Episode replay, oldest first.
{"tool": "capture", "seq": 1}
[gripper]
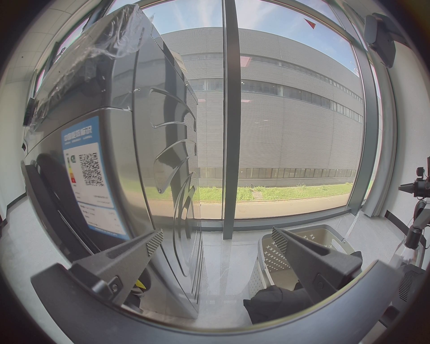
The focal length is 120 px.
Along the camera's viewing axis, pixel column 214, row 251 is 646 millimetres out.
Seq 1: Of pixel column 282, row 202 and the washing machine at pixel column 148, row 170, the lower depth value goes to the washing machine at pixel column 148, row 170.
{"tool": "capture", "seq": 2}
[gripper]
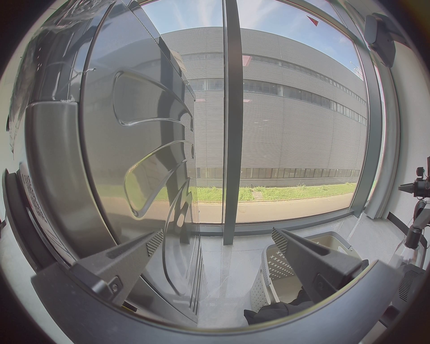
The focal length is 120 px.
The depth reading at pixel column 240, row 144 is 531 millimetres.
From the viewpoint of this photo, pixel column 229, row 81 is 443 millimetres away.
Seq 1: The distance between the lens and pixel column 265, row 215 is 893 millimetres.
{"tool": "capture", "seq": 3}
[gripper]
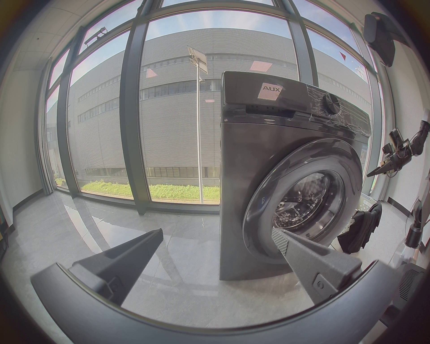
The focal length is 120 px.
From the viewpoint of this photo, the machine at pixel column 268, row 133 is 244 millimetres away.
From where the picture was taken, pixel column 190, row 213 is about 1037 millimetres away.
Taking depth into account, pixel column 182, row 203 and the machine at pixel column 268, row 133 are 1030 millimetres apart.
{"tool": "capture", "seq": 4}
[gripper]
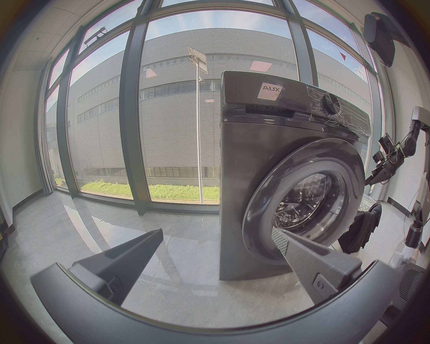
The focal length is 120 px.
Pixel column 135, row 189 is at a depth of 897 millimetres.
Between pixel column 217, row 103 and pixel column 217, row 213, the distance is 932 millimetres.
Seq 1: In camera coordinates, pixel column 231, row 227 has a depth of 744 millimetres.
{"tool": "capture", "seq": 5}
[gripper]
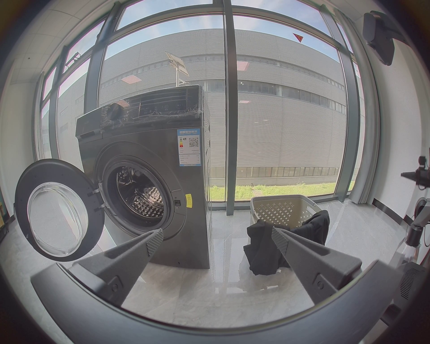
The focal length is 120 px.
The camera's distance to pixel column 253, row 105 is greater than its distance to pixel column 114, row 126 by 569 millimetres.
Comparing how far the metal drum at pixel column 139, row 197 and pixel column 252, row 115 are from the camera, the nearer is the metal drum at pixel column 139, row 197.
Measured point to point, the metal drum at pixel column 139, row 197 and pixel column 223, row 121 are 814 millimetres apart.
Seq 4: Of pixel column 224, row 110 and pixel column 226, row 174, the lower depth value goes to pixel column 224, row 110.
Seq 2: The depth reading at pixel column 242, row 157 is 708 millimetres.
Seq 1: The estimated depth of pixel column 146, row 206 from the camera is 116 millimetres.
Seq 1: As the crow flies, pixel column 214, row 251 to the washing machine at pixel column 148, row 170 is 731 millimetres.
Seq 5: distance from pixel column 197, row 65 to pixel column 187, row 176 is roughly 995 millimetres
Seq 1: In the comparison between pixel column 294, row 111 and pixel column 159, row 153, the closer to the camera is pixel column 159, row 153.
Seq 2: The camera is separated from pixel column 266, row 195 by 796 millimetres.
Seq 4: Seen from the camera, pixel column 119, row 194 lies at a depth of 1104 millimetres.
